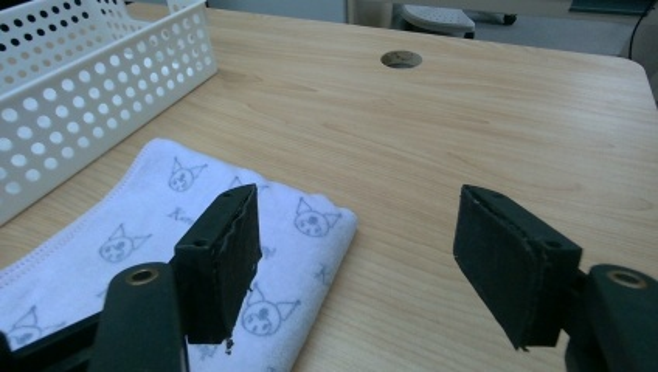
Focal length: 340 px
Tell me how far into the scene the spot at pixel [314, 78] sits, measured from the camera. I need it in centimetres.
Estimated at 38.7 cm.
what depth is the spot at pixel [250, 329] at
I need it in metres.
Its depth is about 0.163 m.
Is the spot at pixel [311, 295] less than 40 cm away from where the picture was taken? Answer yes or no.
Yes.
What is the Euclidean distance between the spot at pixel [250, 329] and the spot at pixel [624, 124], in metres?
Around 0.348 m, point to point.
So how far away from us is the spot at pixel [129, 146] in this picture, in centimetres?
31.7 cm from the camera.
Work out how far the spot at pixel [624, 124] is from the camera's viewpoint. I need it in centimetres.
Depth: 29.4 cm.
